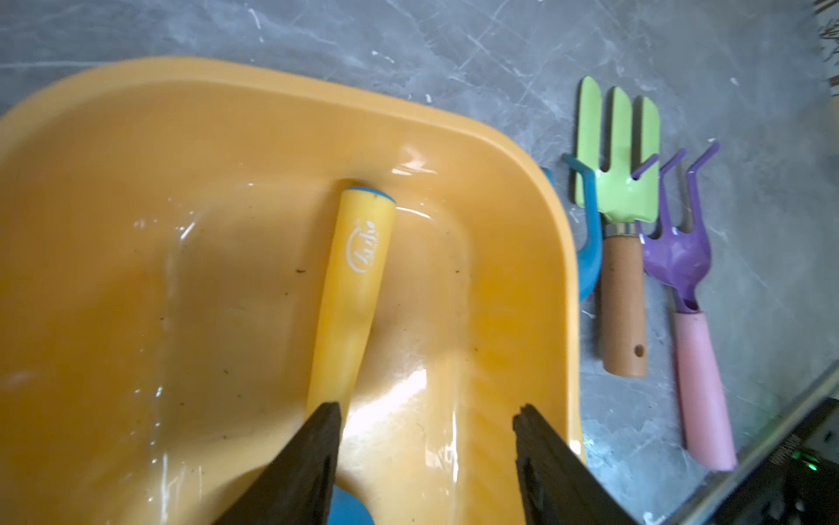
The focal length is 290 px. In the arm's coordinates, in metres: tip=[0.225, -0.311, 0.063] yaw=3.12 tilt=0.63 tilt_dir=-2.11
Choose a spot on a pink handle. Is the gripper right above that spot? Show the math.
Pink handle: pixel (709, 438)
Going straight down, the gripper lands at: (384, 369)
Offset right in the image ≈ 0.227 m
Offset up in the image ≈ -0.063 m
Image right, in the arm's axes = (cos(yaw), sin(yaw)) = (cos(3.12), sin(3.12)) = (-1.000, 0.022)
Image up, in the arm's axes = (-sin(yaw), cos(yaw)) = (-0.022, -1.000)
Move = offset right * image right + offset up * image up = 0.227 * (-1.000, 0.022) + (-0.063) * (-0.022, -1.000) = (-0.226, 0.068) m
New position = tip + move = (0.225, -0.311) + (-0.226, 0.068) = (-0.001, -0.243) m
Length of the move = sqrt((-0.226)^2 + 0.068^2) = 0.236 m
Lined up (within 0.02 m)? 0.236 >= 0.02, so no
